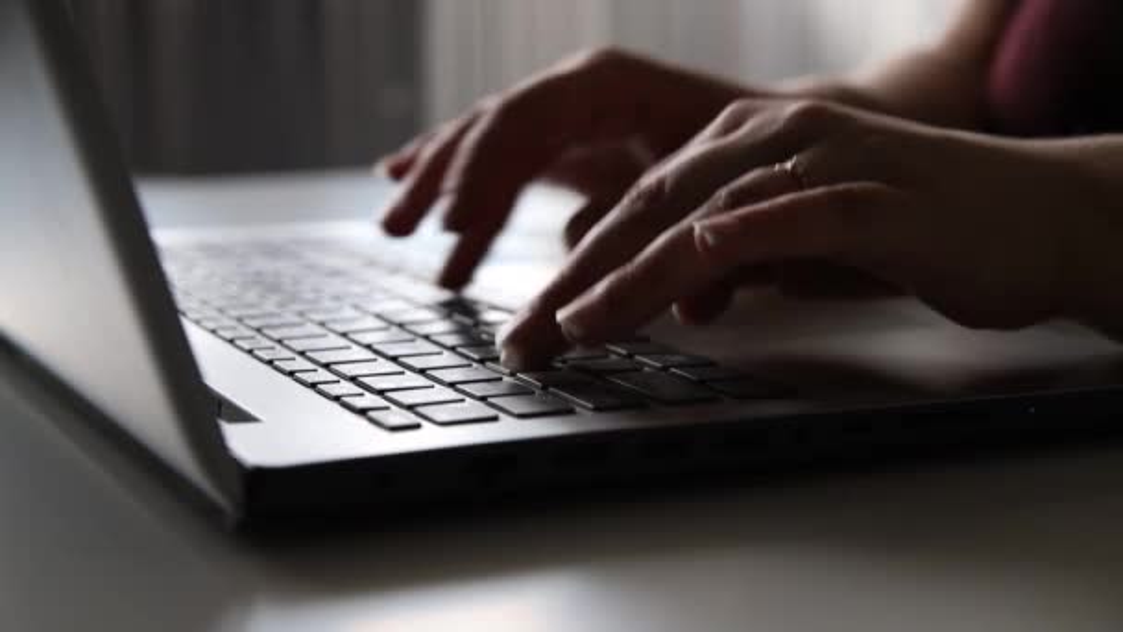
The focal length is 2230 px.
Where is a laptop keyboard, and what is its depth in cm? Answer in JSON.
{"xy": [412, 340], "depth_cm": 80.7}
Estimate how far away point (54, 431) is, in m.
0.745
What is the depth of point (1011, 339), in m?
0.830
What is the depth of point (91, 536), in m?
0.640
